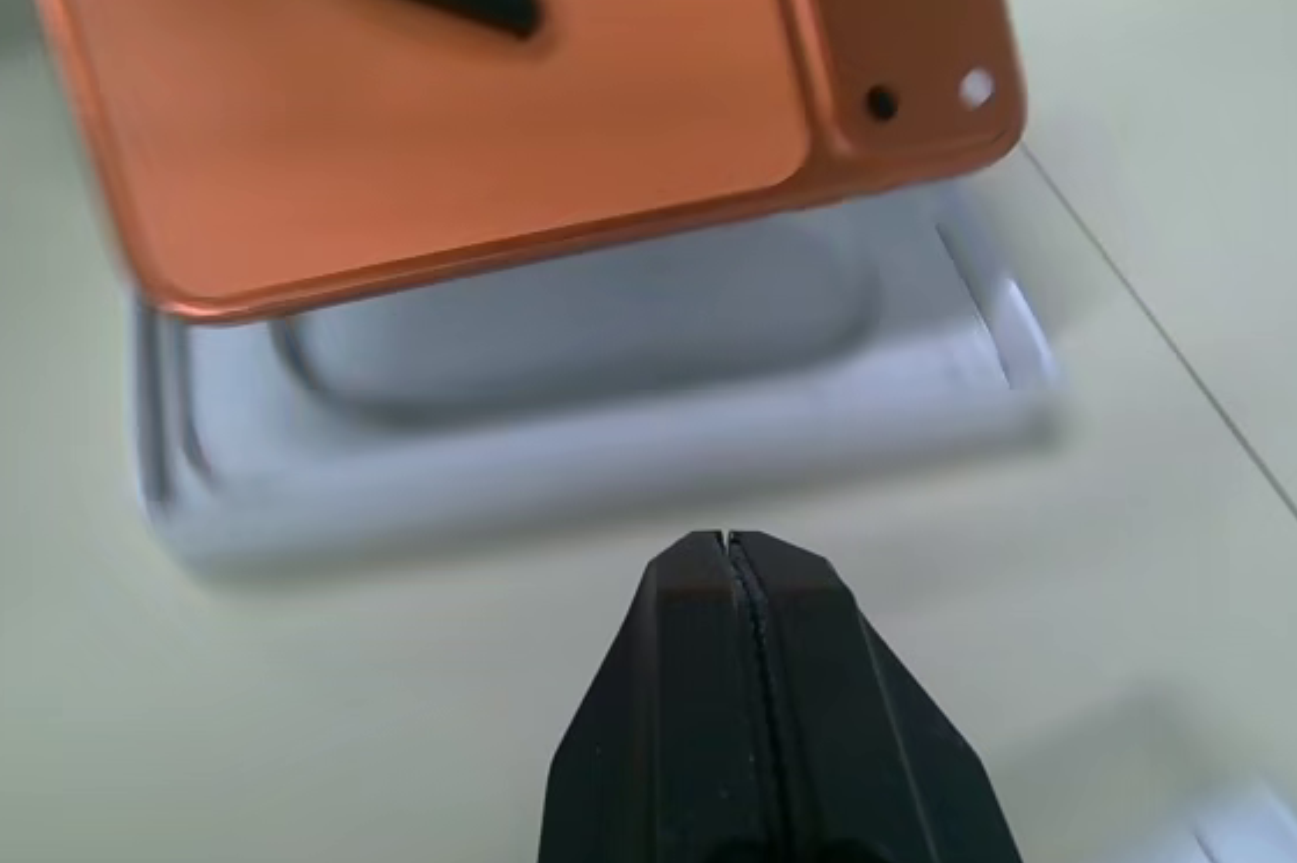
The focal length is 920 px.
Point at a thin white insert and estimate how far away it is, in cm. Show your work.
Location: (609, 411)
Opposite edges: (136, 446), (1034, 320)
Size in the image = √((1034 - 136)² + (446 - 320)²) = 907 px
Actual size ≈ 21.1 cm
Depth = focal length × actual size / size in the image = 920 × 21.1 / 907 = 21.4 cm
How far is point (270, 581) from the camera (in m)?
0.177
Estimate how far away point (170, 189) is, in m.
0.137
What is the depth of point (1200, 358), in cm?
23.6
